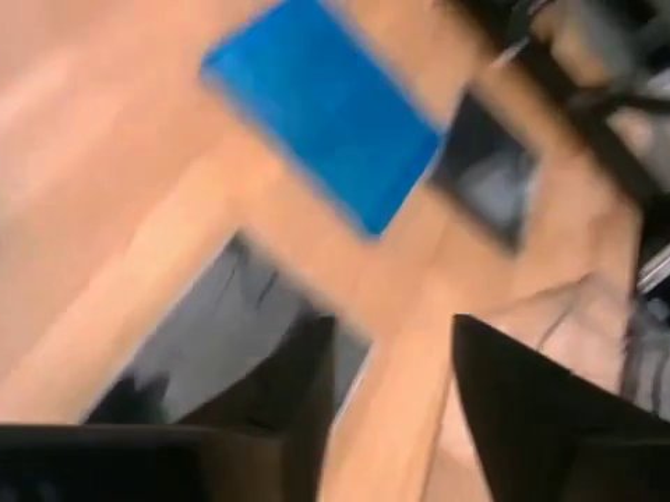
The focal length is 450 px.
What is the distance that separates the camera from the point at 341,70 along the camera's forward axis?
1.216 ft

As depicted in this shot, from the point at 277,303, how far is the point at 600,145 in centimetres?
50.5

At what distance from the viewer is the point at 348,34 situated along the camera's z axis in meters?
0.39

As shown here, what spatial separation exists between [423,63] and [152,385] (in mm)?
372

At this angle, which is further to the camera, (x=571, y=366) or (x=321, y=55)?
(x=571, y=366)

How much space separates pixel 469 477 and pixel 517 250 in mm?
216

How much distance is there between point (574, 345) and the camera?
0.46 m

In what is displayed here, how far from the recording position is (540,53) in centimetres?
52.8

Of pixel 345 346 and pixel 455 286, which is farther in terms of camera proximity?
pixel 455 286

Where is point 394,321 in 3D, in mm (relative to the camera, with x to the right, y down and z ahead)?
(45, 54, 342)

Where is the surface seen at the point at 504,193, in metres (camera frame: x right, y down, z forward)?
(0.170, -0.058, 0.453)

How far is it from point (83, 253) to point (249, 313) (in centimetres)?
9.8

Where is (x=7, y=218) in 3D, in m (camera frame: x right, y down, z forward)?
(-0.165, -0.016, 0.227)

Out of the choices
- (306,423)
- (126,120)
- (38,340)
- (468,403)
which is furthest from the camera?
(126,120)

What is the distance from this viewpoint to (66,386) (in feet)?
0.73

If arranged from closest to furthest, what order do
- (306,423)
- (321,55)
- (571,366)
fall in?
(306,423) < (321,55) < (571,366)

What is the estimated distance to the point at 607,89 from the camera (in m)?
0.52

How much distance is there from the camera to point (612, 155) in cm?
58.4

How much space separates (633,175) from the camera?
0.60 metres

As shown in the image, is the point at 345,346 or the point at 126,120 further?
the point at 345,346

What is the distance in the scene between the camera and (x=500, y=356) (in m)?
0.08

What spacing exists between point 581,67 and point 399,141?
1.350 feet

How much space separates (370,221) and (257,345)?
0.433 feet
